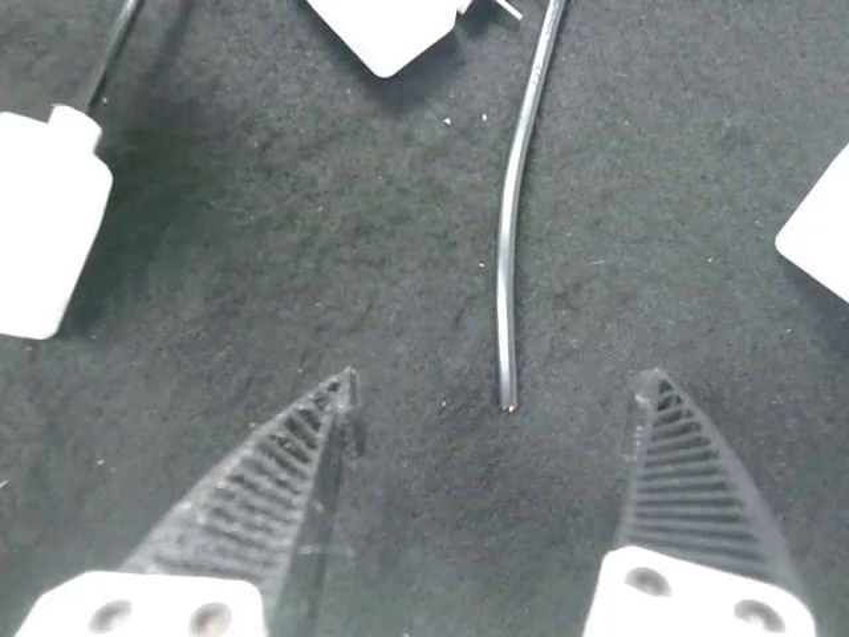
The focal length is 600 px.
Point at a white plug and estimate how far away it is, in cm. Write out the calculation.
Position in the image: (55, 179)
Edge pixels: (56, 106), (56, 331)
Apparent size = 331 - 106 = 225 px
True size ≈ 5.6 cm
Distance = focal length × true size / apparent size = 600 × 5.6 / 225 = 14.9 cm
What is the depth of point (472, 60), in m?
0.173
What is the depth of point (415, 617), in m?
0.148
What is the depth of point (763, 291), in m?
0.163
